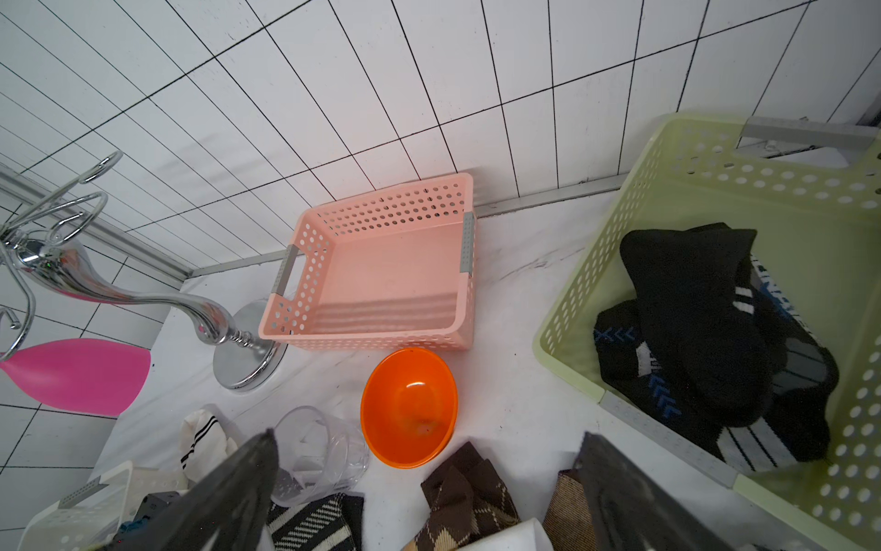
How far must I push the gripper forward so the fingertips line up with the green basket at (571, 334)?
21.4 cm
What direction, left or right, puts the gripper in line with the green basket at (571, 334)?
Right
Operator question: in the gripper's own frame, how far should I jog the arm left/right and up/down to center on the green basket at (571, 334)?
15.5 cm to the right / 11.7 cm down
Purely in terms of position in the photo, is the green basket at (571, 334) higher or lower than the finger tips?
Higher
